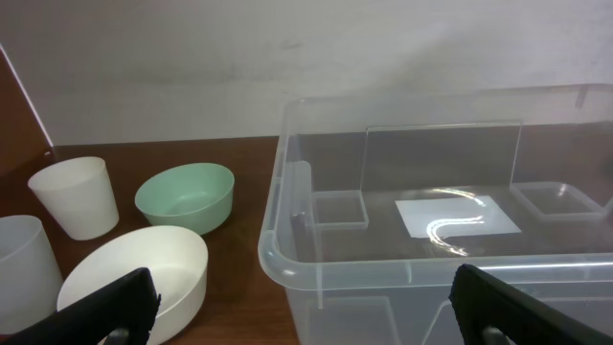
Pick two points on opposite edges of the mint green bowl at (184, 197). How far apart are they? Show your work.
Real size: about 11.7 cm
Opposite edges: (141, 186), (231, 204)
Size in the image = sqrt((231 - 141)^2 + (204 - 186)^2) = 92 px
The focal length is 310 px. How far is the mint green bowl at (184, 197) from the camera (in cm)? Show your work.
Depth = focal length * real size / size in the image = 310 * 11.7 / 92 = 39.4 cm
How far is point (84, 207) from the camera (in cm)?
35.3
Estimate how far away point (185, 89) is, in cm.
59.3
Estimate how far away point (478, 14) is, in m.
0.523
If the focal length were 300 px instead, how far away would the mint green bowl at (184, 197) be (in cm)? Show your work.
Depth = focal length * real size / size in the image = 300 * 11.7 / 92 = 38.2 cm
